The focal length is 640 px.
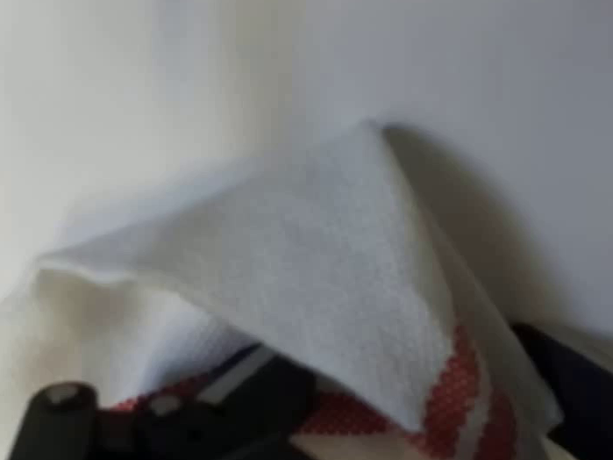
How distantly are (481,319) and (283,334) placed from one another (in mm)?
48

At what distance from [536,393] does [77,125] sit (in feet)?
0.399

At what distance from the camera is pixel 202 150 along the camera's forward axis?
0.149 metres

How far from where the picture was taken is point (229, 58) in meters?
0.141

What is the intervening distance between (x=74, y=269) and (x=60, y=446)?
55 mm

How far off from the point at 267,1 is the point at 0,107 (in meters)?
0.066

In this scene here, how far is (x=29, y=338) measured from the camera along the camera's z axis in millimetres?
149

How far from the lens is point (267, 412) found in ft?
0.408

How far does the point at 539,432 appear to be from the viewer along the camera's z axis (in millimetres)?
147

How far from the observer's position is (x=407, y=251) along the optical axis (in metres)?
0.135

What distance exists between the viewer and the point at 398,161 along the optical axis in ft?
0.489

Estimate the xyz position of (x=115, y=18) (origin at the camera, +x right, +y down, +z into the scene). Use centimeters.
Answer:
(-4.1, -4.6, 14.0)

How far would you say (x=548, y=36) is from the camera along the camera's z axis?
14.1cm

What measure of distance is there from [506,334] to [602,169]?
0.043 m

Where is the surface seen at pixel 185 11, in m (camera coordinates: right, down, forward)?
(-0.026, -0.046, 0.139)

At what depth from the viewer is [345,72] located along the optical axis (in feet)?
0.466

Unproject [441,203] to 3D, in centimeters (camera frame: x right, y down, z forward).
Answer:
(3.1, -0.6, 15.1)
